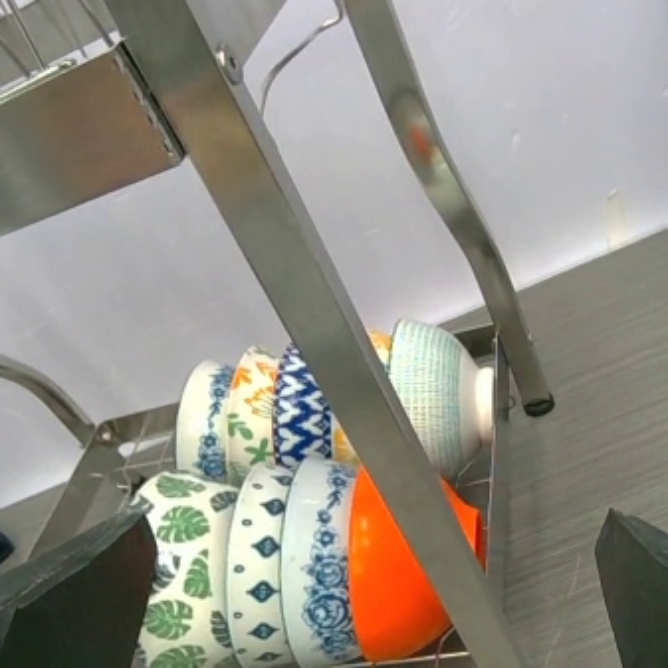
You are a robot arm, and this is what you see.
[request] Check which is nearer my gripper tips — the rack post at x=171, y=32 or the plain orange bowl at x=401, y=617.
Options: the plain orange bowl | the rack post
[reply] the rack post
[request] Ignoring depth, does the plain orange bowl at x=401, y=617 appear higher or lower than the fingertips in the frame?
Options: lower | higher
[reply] lower
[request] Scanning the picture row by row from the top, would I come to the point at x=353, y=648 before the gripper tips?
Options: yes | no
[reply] no
